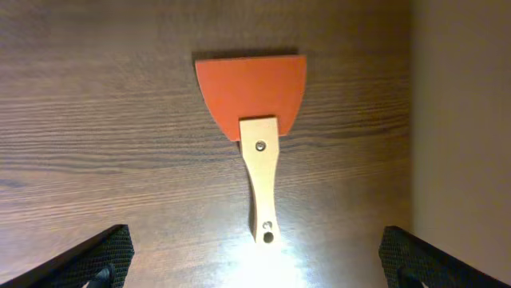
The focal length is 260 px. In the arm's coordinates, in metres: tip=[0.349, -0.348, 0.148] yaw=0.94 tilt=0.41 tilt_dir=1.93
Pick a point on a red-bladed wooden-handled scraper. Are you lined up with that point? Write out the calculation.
Red-bladed wooden-handled scraper: at (252, 87)
Going straight down, the gripper lands at: (216, 165)
Error right in the picture ~ 0.032 m
Error up in the picture ~ 0.072 m
Picture right, in the arm's axes = (cos(yaw), sin(yaw)) = (cos(0.94), sin(0.94)) = (0.590, 0.808)
Picture up, in the arm's axes = (-sin(yaw), cos(yaw)) = (-0.808, 0.590)
Move = error right * picture right + error up * picture up = 0.032 * (0.590, 0.808) + 0.072 * (-0.808, 0.590) = (-0.039, 0.068) m
Target = tip + move = (0.349, -0.348) + (-0.039, 0.068) = (0.310, -0.280) m
Length of the move = sqrt((-0.039)**2 + 0.068**2) = 0.078 m
Lined up (within 0.02 m)? 0.078 >= 0.02, so no
